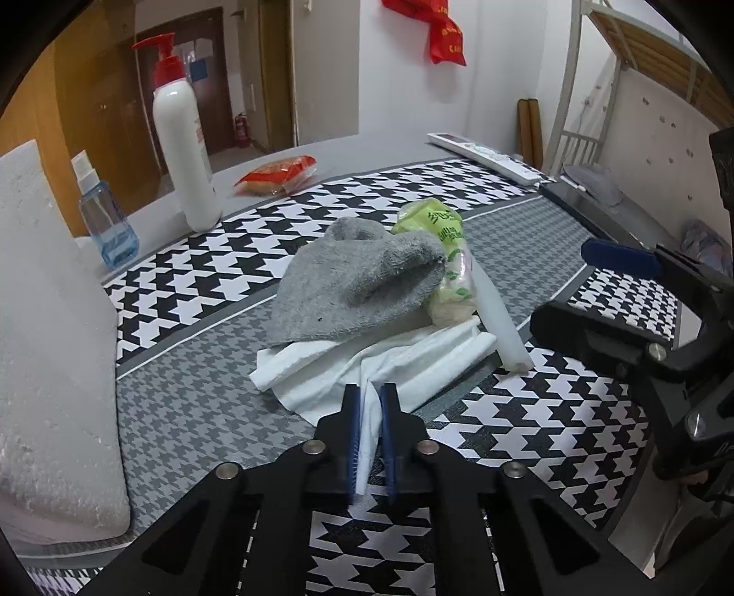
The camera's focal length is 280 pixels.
Between the point at (447,453) and the point at (481,133), the one that lies farther from the camera is the point at (481,133).
Relative to the camera, the point at (358,379) sits at a depth of 13 cm.
The point at (374,449) lies at roughly 11 cm from the camera.
In this image, the point at (336,180) is behind the point at (316,470) by roughly 20 cm.
The segment joining the point at (374,449) and the point at (481,133) has a length of 197 cm.
The camera is separated from the point at (539,108) by 141 cm.
